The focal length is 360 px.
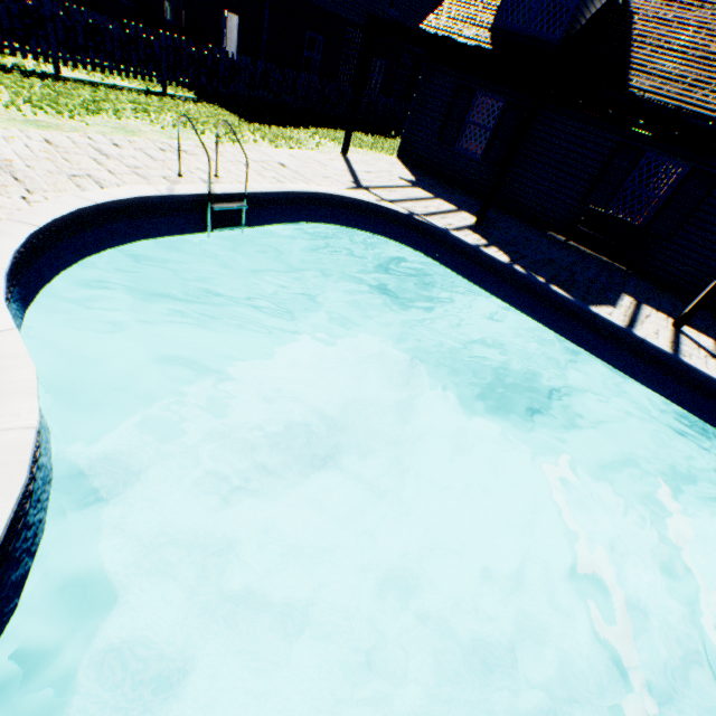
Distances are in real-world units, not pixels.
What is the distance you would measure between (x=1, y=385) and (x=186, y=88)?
12.6 metres

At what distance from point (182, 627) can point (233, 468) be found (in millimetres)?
1864

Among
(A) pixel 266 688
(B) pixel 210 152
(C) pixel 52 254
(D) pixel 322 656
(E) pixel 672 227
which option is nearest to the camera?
(A) pixel 266 688

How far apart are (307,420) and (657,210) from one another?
10.3 meters

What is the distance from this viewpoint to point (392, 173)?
35.4 ft

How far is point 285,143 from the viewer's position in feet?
32.7

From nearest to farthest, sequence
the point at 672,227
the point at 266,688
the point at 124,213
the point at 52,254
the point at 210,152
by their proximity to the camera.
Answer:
the point at 266,688, the point at 52,254, the point at 124,213, the point at 210,152, the point at 672,227

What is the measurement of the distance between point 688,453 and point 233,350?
8535mm

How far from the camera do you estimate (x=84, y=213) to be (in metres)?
4.46

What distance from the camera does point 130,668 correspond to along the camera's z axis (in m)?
3.36

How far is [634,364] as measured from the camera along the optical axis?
6.45 metres

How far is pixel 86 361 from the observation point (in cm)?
538

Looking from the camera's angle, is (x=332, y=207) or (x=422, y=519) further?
(x=332, y=207)

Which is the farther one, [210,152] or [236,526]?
[210,152]

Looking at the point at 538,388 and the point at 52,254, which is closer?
the point at 52,254

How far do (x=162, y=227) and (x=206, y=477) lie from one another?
3.86 m

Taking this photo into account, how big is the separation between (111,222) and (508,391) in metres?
8.00

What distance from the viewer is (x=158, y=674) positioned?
11.1ft

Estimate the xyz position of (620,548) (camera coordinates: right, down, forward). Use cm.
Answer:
(413, 301, 564)

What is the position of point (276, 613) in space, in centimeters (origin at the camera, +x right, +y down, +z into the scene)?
(-90, 285, 399)

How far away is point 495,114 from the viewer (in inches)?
432

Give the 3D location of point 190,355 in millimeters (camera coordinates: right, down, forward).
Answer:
(-3035, -51, 6496)

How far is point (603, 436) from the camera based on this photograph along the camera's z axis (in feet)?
23.7
